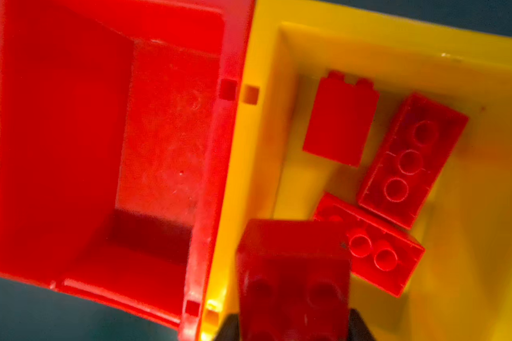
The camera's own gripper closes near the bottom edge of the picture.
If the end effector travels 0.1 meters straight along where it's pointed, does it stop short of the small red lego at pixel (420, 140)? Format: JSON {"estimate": false}
